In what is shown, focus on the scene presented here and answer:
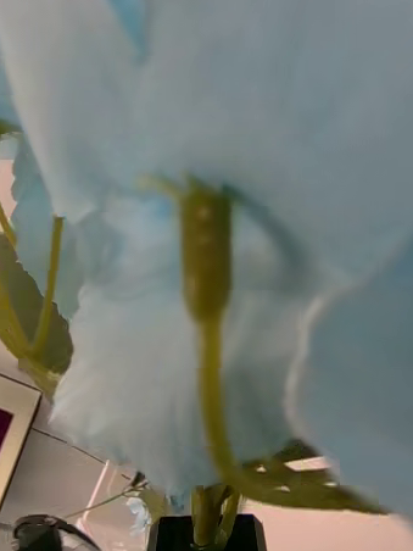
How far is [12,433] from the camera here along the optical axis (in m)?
1.99

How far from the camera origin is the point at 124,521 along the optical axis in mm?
840

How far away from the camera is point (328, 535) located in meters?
0.51

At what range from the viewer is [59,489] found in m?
2.14

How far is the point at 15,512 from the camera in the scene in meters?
2.04

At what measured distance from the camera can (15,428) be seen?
6.550ft

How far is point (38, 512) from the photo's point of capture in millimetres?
2087

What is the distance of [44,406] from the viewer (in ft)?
7.10

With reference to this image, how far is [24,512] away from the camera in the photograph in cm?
206.4
